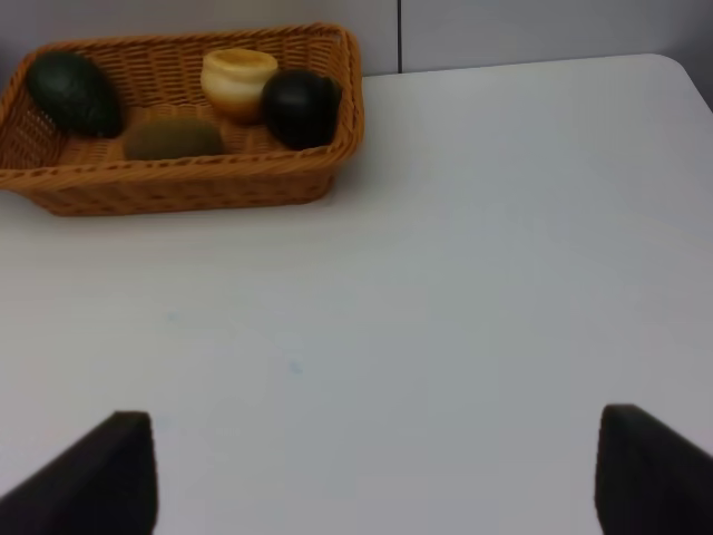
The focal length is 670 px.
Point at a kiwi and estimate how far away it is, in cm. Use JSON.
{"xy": [162, 138], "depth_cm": 54.5}
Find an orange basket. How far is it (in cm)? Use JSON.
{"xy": [72, 175], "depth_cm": 49.0}
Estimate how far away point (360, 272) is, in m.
0.503
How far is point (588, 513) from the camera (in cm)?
37.0
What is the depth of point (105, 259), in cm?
53.2
